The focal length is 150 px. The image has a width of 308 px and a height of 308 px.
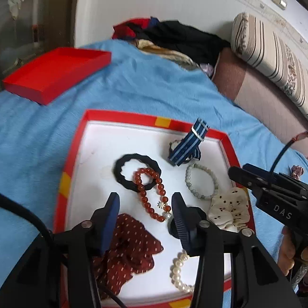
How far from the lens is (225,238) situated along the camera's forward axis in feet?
0.199

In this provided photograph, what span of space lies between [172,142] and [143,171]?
0.074m

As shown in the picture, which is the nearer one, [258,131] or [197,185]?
[197,185]

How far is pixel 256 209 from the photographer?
0.219 m

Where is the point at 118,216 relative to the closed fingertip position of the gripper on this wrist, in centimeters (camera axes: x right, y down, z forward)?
(-2.9, 2.7, 0.9)

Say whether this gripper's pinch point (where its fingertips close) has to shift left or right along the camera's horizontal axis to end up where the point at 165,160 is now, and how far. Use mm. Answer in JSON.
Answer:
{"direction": "right", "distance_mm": 23}

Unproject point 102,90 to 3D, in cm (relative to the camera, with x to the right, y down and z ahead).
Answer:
(-11.2, -14.4, 28.9)

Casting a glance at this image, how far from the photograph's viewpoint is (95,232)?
69mm

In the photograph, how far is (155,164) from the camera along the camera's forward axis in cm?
19.7

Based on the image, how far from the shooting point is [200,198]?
19.4cm

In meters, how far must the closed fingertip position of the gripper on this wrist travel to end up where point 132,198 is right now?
0.046

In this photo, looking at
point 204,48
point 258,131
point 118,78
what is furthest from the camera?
point 204,48

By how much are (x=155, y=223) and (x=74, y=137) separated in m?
0.147

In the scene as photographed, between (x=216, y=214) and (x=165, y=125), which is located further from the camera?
(x=165, y=125)

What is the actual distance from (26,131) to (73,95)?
0.120m

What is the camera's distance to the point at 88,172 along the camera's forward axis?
17.0 centimetres

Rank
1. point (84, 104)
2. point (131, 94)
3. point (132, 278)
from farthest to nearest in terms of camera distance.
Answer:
point (131, 94)
point (84, 104)
point (132, 278)

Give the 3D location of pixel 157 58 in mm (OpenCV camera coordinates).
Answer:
(14, -317, 410)

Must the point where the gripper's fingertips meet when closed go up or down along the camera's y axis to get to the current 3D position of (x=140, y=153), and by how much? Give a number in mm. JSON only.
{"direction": "up", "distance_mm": 39}

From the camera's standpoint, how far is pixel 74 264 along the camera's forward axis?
42mm

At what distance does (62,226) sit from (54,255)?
0.081 m

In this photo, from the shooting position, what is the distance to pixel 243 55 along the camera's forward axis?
36.0 centimetres

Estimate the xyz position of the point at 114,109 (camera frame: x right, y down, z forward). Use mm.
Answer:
(-71, -83, 253)

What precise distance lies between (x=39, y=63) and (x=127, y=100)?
352 mm

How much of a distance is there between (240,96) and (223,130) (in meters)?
0.287

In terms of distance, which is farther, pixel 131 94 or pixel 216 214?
pixel 131 94

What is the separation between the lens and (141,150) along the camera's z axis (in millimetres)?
212
